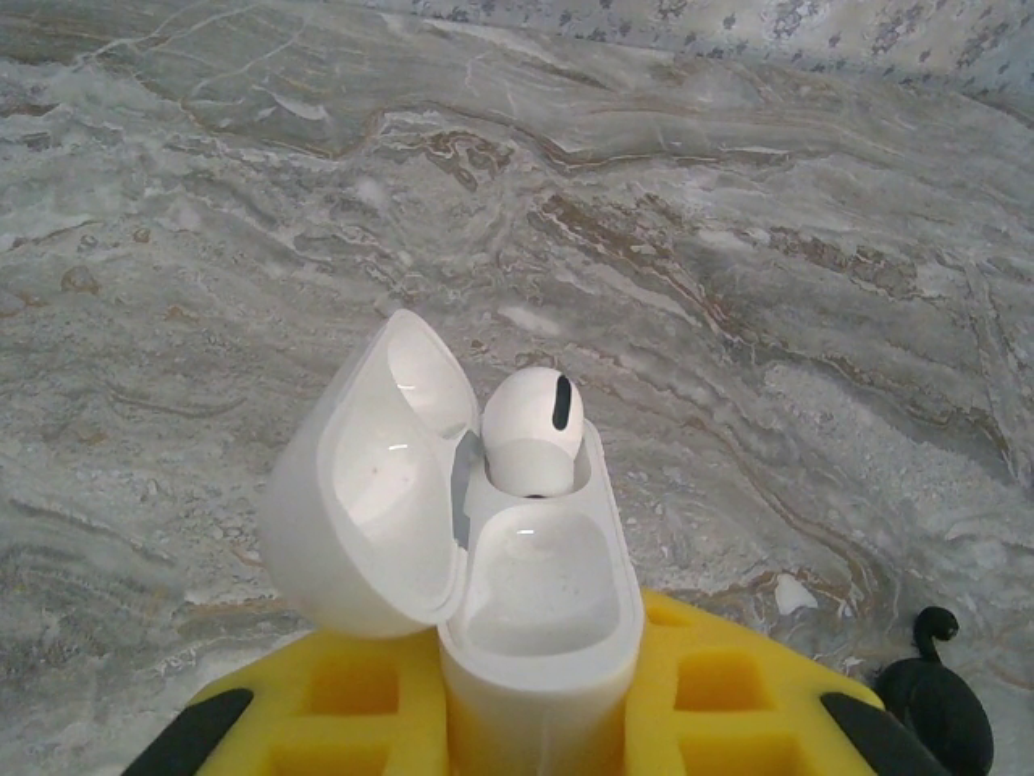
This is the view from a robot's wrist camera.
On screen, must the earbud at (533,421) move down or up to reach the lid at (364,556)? down
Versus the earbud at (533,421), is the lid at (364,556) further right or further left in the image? left
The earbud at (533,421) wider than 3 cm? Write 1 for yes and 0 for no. 0
